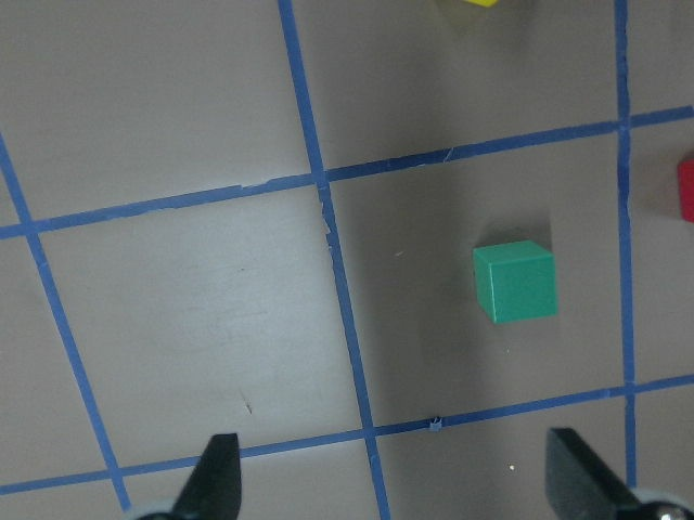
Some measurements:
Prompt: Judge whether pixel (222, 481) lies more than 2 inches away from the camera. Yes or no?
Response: Yes

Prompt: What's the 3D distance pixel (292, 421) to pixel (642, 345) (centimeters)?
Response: Around 31.8 centimeters, point to point.

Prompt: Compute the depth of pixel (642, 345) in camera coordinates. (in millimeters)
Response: The camera is 442 millimeters from pixel (642, 345).

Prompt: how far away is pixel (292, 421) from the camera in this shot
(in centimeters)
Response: About 45.4 centimeters.

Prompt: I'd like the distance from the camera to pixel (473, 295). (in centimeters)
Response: Looks like 42.5 centimeters.

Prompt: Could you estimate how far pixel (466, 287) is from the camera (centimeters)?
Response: Close to 42.3 centimeters.

